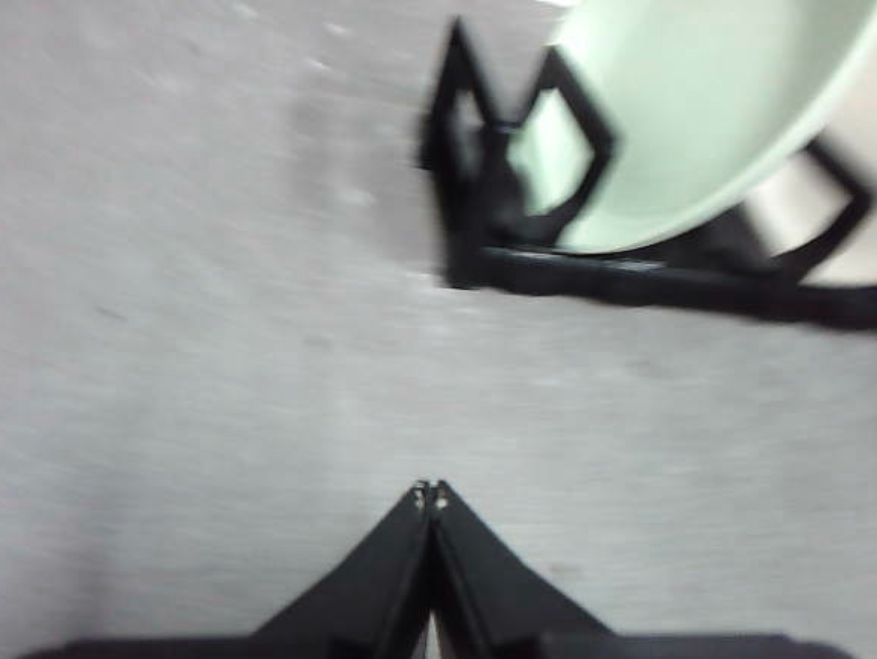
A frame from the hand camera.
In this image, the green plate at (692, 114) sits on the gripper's right.
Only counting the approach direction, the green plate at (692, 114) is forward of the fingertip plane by 21.6 cm.
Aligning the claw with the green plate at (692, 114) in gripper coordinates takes 11.8 cm right and 6.8 cm up.
